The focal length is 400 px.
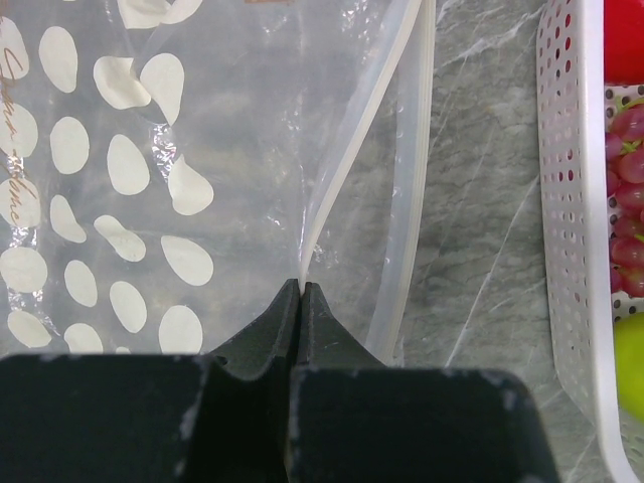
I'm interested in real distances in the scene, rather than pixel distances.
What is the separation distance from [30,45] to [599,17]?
1.067ft

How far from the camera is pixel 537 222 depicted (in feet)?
0.886

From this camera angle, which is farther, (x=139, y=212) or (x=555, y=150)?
(x=139, y=212)

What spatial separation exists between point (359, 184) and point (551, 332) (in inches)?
6.53

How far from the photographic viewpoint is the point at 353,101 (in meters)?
0.258

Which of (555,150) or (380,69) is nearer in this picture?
(555,150)

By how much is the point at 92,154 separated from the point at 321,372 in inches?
11.25

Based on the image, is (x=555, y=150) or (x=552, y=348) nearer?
(x=555, y=150)

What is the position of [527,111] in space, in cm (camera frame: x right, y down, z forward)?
(13.9, -8.9, 26.1)

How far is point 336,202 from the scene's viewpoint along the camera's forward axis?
268 millimetres

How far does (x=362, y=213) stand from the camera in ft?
0.881

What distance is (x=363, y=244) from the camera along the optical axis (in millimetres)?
271

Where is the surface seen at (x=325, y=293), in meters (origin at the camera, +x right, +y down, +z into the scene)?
(0.003, 0.034, 0.275)

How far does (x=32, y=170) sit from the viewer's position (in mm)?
267

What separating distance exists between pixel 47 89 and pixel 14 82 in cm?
2.2

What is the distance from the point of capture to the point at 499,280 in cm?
27.5

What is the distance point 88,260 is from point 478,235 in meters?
0.272

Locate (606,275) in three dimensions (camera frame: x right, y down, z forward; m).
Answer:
(0.136, 0.015, 0.186)

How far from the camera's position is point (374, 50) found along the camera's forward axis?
0.254 meters

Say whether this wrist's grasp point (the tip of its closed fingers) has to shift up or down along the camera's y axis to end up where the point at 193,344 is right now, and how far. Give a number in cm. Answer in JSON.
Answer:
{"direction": "down", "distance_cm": 5.4}

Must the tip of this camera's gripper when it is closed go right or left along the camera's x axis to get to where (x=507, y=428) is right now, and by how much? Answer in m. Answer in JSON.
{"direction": "right", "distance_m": 0.020}

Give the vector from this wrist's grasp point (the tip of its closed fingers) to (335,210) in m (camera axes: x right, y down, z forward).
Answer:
(0.016, -0.040, 0.119)

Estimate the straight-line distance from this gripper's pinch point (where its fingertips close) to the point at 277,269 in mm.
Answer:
124

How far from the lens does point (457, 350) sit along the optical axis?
0.280 meters

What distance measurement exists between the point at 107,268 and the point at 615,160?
0.331 metres
